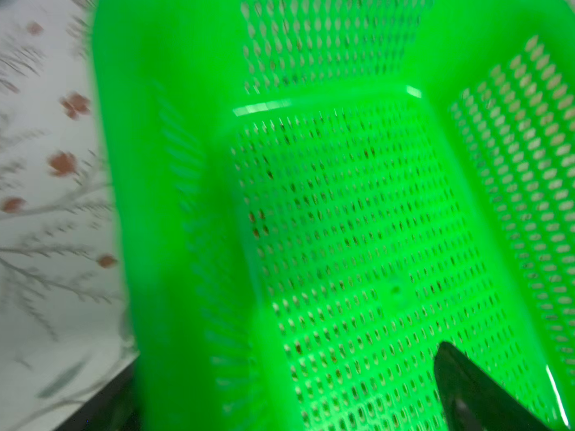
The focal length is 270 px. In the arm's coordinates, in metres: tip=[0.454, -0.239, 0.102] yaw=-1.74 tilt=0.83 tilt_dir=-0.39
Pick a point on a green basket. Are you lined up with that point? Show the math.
Green basket: pixel (353, 232)
Spot straight below the gripper: (269, 333)
Error right in the image ≈ 0.059 m
Error up in the image ≈ 0.061 m
Image right, in the arm's axes = (cos(yaw), sin(yaw)) = (cos(-1.74), sin(-1.74)) = (-0.168, -0.986)
Image up, in the arm's axes = (-sin(yaw), cos(yaw)) = (0.986, -0.168)
Move = error right · image right + error up · image up = 0.059 · (-0.168, -0.986) + 0.061 · (0.986, -0.168) = (0.050, -0.068) m
New position = tip + move = (0.454, -0.239) + (0.050, -0.068) = (0.504, -0.307) m
Length of the move = √(0.050² + (-0.068)²) = 0.084 m
Lined up (within 0.02 m)? 0.084 ≥ 0.02, so no
